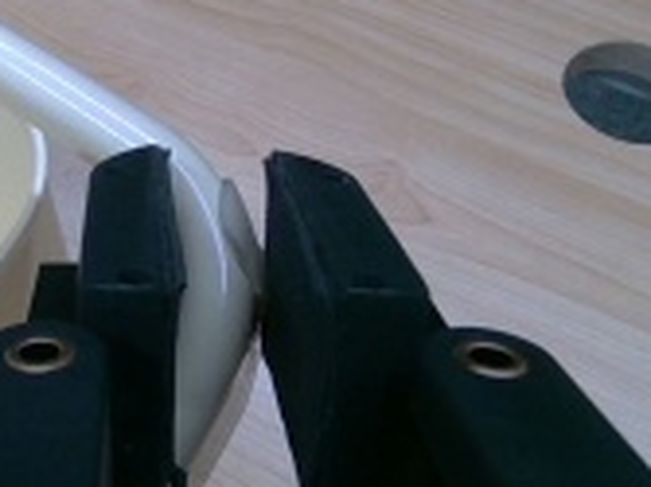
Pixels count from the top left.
Input: i need the depth for the spot at (442,21)
Measure in m. Reply in plain English.
Output: 0.362 m or so.
Input: The spot at (645,107): more than 0.22 m from the lens or not?
Output: Yep.
Input: Depth estimate for the spot at (625,165), please. Measure in m. Reply in plain English.
Output: 0.334 m or so.
